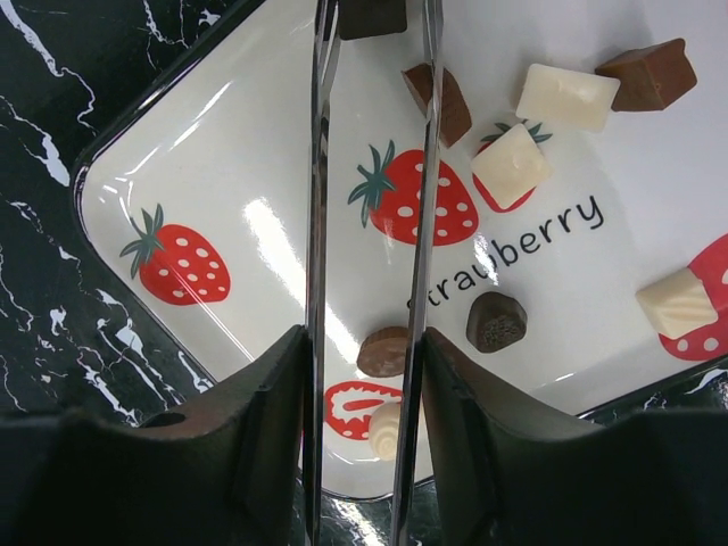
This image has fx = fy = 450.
(1) If the brown chocolate at (655, 74) is struck on the side facing away from the dark chocolate at (496, 319), which way does it get knocked from the camera's view, right or left?
Solution: left
(2) Going from the top of the image toward the bottom, which do you get to later: the brown chocolate at (655, 74) or the dark chocolate at (496, 319)?
Solution: the dark chocolate
(3) Suppose the picture is drawn on a screen starting at its bottom row. Which shows up first, the dark chocolate at (496, 319) or the brown chocolate at (655, 74)?
Solution: the dark chocolate
(4) If the brown chocolate at (655, 74) drifted to the right in the image and the dark chocolate at (496, 319) didn't move, would the two get closer horizontally?
Solution: no
